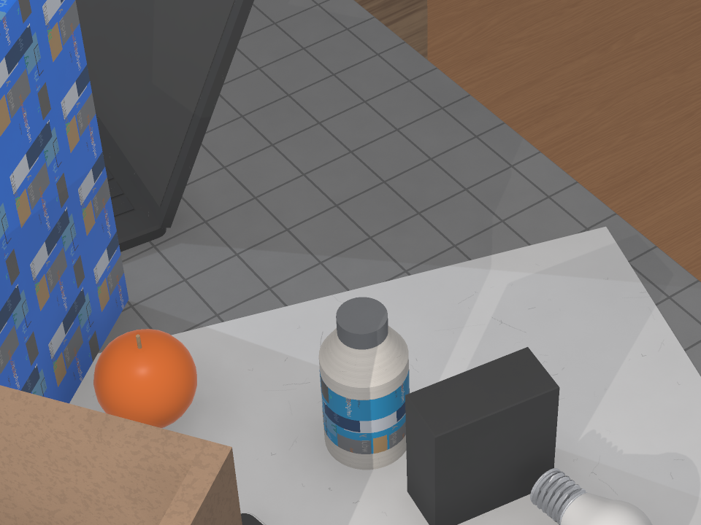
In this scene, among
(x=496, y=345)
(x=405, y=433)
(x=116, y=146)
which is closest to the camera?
(x=405, y=433)

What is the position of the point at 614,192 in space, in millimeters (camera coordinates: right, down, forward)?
(344, -91, 2268)

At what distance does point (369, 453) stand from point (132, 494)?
0.254 meters

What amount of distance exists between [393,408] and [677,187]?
51.74 inches

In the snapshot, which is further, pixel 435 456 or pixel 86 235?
pixel 86 235

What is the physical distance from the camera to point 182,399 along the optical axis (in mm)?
1065

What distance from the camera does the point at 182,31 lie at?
3.886 ft

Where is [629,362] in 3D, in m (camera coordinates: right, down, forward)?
(0.179, 0.064, 1.118)

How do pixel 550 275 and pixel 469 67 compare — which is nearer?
pixel 550 275

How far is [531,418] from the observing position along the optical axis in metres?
0.995

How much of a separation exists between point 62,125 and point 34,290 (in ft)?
0.323

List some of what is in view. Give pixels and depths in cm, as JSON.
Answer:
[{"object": "box", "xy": [480, 437], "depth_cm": 98.4}]

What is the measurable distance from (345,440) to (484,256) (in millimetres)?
207

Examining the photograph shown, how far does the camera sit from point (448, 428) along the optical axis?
96.7cm

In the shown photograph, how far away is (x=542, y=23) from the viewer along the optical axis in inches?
99.87

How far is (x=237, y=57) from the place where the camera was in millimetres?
1365

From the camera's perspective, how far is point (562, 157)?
7.619ft

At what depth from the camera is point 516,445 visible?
1005 millimetres
